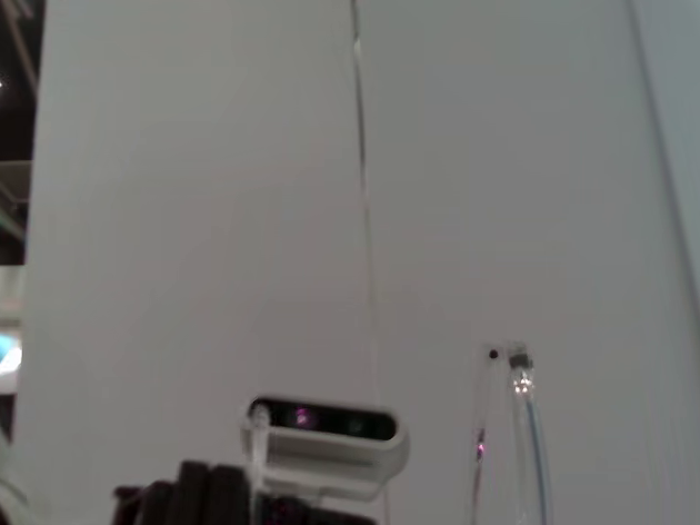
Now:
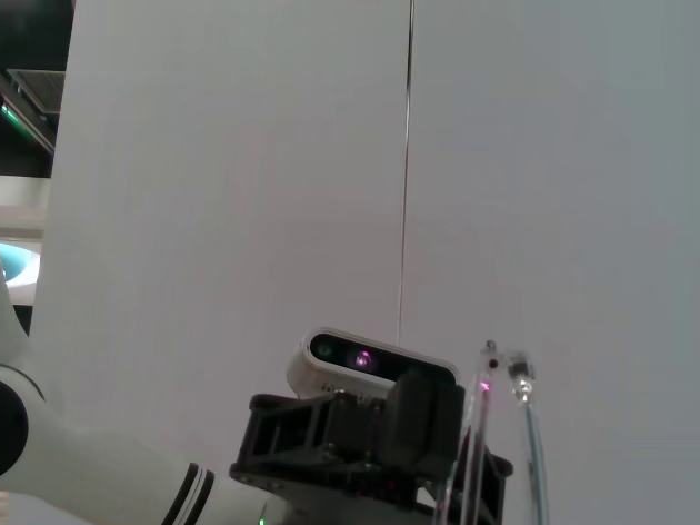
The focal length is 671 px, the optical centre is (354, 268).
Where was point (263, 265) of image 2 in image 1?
[235, 348]
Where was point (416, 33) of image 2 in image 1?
[364, 115]
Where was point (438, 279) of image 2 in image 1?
[407, 347]
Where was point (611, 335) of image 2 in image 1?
[579, 387]
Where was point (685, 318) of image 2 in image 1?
[647, 364]
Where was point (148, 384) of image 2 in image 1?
[126, 481]
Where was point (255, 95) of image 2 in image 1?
[214, 184]
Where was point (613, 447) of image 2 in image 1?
[594, 499]
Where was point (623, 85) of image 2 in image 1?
[562, 147]
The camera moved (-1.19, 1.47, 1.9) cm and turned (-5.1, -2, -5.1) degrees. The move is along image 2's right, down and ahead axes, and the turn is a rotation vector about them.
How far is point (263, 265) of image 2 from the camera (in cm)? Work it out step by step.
In image 1: (235, 348)
Lens distortion: small
Corrected for the turn = (235, 348) rotated by (5.1, 2, 5.1) degrees = (256, 278)
Disparity in y = 278 − 265 = 13 px
Pixels from centre = 278 − 268 = 10 px
Depth = (focal length × move down − pixels from centre × move ahead) / disparity = (671 × 1.47 − 10 × 1.9) / 13 = (986.37 − 19) / 13 = 967.37 / 13 = 74.4 cm
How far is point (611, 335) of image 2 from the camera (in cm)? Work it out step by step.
In image 1: (579, 387)
Lens distortion: small
Corrected for the turn = (579, 387) rotated by (5.1, 2, 5.1) degrees = (593, 348)
Disparity in x = 593 − 611 = -18 px
Pixels from centre = 593 − 354 = 239 px
Depth = (focal length × move right − pixels from centre × move ahead) / disparity = (671 × (-1.19) − 239 × 1.9) / (-18) = (-798.49 − 454.1) / (-18) = -1252.59 / (-18) = 69.6 cm
